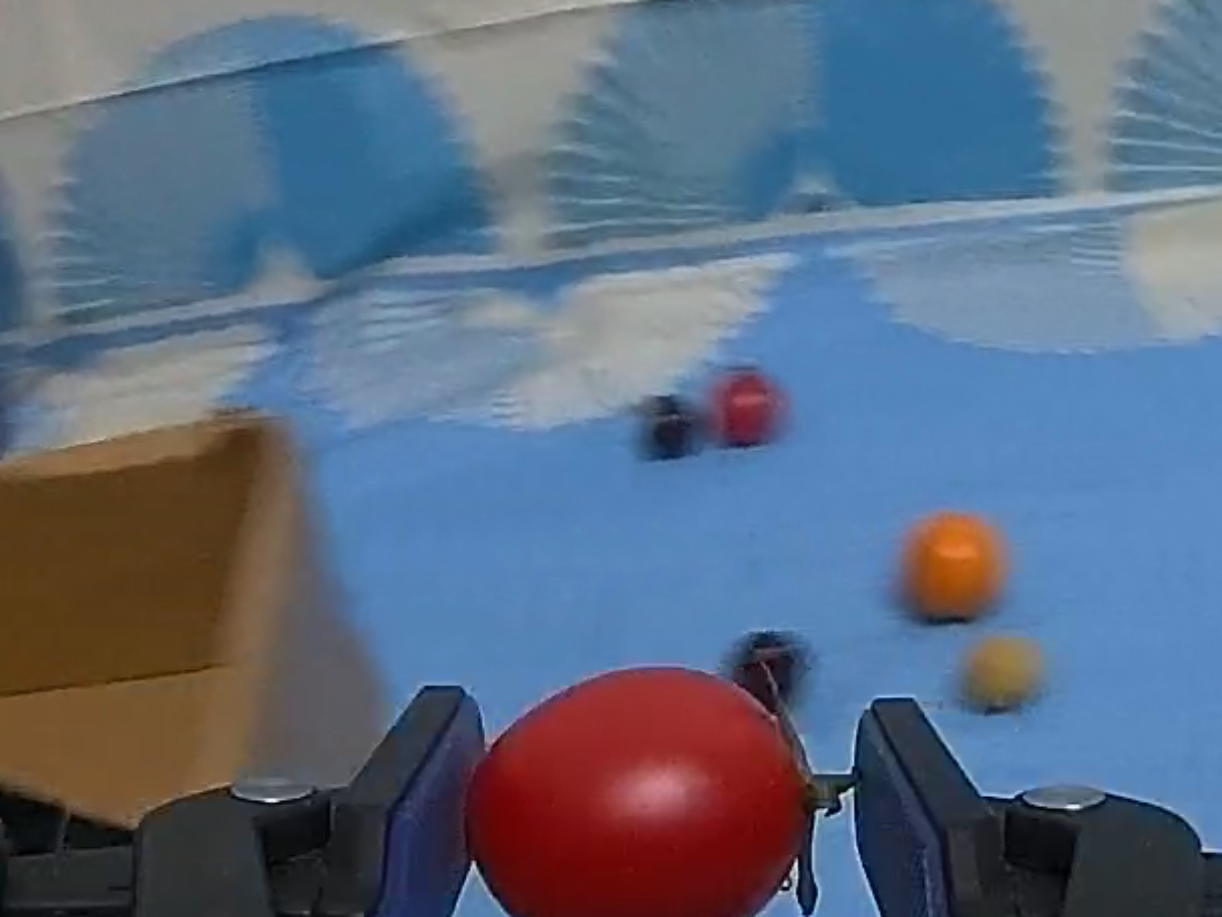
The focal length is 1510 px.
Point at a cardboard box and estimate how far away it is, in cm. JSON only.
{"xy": [109, 630], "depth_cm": 54.0}
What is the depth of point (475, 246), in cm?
82.0
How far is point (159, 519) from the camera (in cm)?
51.7
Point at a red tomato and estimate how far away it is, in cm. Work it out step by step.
Position in the image: (636, 811)
Edge pixels: (492, 888), (785, 741)
Span in the image = √((785 - 492)² + (888 - 741)²) = 328 px
Physical span ≈ 3.0 cm
Depth = focal length · physical span / span in the image = 1510 · 3.0 / 328 = 13.8 cm
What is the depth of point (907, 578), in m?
0.545
